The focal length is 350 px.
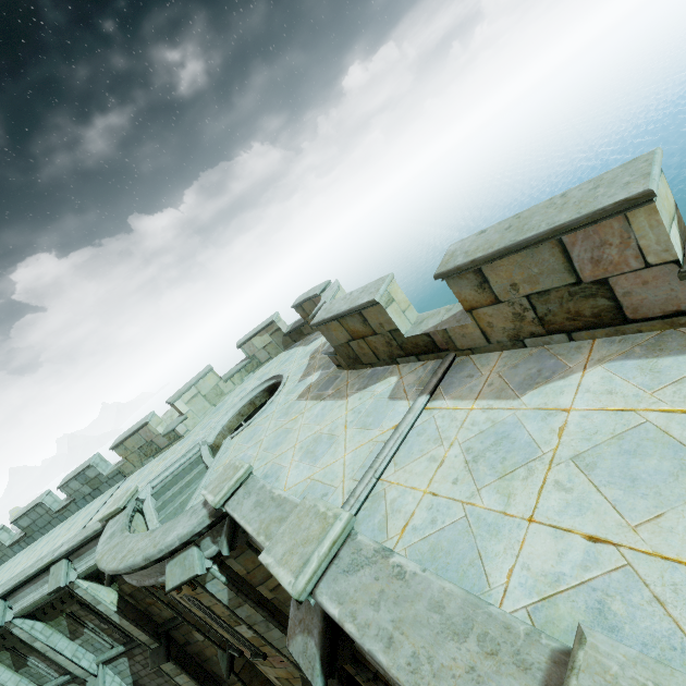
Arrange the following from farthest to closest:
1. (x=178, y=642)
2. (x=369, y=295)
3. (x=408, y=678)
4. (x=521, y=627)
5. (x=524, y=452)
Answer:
(x=178, y=642) > (x=369, y=295) > (x=524, y=452) > (x=408, y=678) > (x=521, y=627)

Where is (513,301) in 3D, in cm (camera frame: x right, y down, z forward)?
(211, -52, 432)

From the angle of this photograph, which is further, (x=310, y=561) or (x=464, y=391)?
(x=464, y=391)

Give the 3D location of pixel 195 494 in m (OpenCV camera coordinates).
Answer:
(-3.31, 3.41, 7.83)

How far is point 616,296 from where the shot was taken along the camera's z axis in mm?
3562

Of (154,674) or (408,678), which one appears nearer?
(408,678)

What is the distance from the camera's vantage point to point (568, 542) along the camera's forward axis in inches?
99.9

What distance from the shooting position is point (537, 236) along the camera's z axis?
3.58 meters

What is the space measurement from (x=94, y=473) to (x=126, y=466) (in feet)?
5.04

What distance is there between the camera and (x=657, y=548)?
2.21 meters

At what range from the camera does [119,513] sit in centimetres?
1049

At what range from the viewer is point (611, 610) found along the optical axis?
211 cm

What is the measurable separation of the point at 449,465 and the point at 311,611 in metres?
2.15

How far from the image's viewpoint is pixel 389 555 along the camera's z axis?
10.6ft

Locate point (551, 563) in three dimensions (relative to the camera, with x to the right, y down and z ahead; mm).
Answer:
(1488, 1576, 2502)

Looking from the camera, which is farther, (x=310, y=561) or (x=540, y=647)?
(x=310, y=561)

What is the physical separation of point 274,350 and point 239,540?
9.51 m

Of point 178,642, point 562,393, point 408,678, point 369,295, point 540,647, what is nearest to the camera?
point 540,647

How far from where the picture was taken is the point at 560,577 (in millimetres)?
2403

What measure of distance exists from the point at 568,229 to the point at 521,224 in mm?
628

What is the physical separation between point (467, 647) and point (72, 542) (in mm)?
13745

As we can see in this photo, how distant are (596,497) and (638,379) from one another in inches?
51.0

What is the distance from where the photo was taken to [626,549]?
2299 millimetres
